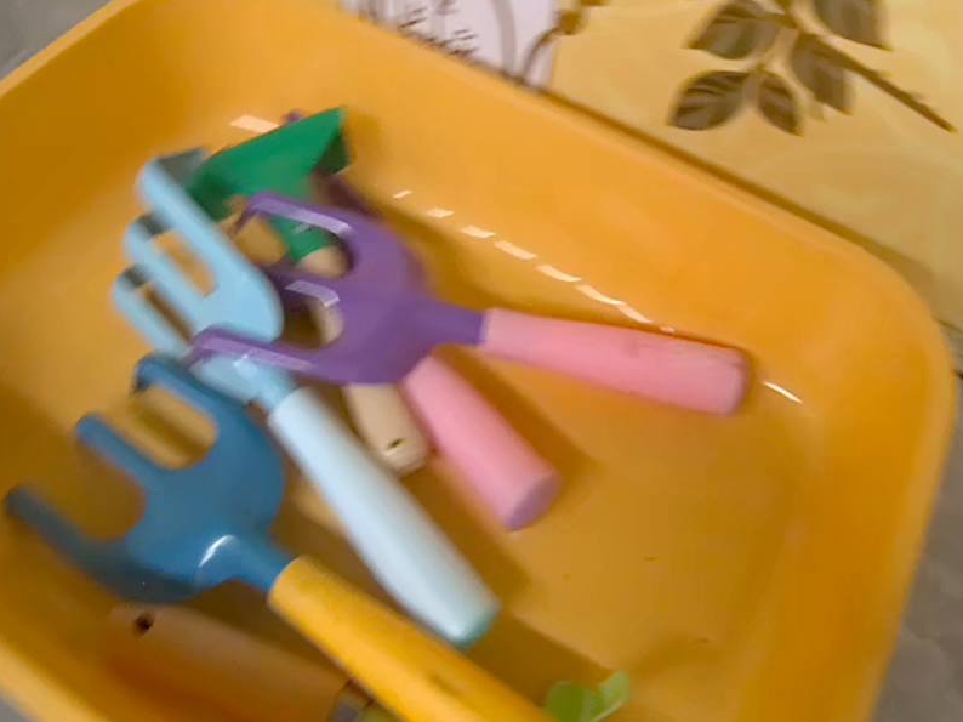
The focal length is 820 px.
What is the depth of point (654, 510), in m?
0.315
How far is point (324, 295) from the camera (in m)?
0.316
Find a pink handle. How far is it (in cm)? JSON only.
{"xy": [469, 432], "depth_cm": 30.6}
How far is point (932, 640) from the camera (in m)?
0.298
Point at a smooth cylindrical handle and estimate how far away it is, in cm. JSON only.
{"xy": [462, 710], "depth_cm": 24.3}
